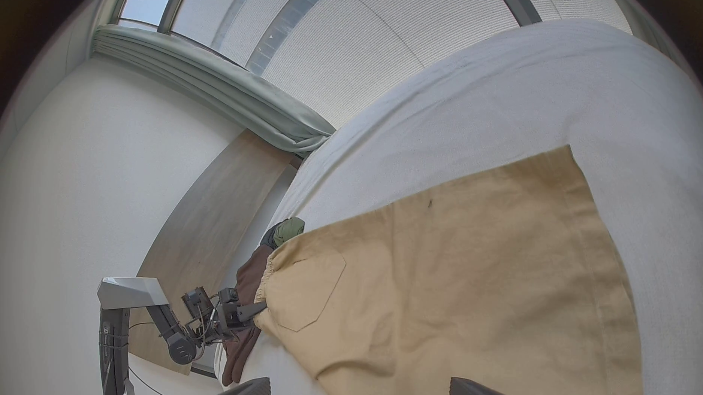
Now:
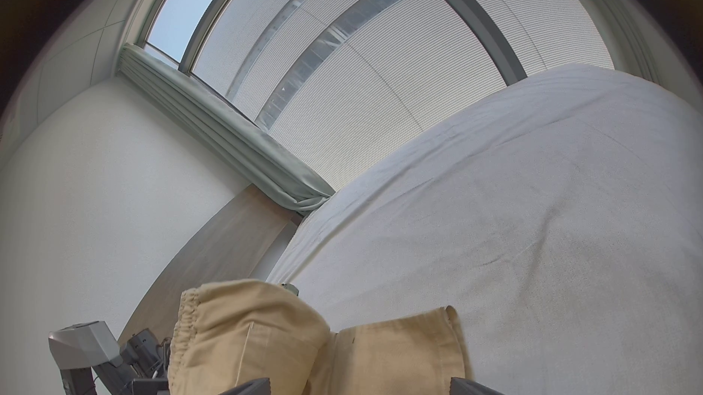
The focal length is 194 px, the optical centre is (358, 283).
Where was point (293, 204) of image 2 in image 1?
[292, 145]
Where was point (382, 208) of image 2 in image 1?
[391, 130]
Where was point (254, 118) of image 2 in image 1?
[244, 63]
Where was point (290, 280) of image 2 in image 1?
[295, 214]
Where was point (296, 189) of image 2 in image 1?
[294, 130]
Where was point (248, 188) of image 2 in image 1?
[242, 134]
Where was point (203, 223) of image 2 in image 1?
[199, 174]
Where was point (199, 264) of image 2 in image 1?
[199, 215]
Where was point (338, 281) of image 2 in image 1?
[348, 201]
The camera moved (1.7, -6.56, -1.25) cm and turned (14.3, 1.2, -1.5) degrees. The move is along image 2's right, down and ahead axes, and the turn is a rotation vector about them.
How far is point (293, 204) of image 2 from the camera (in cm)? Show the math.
Match in image 1: (292, 145)
Lens distortion: too large to triangulate
Depth ≈ 124.4 cm
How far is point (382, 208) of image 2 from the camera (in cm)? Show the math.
Match in image 1: (391, 130)
Lens distortion: too large to triangulate
Depth ≈ 49.4 cm
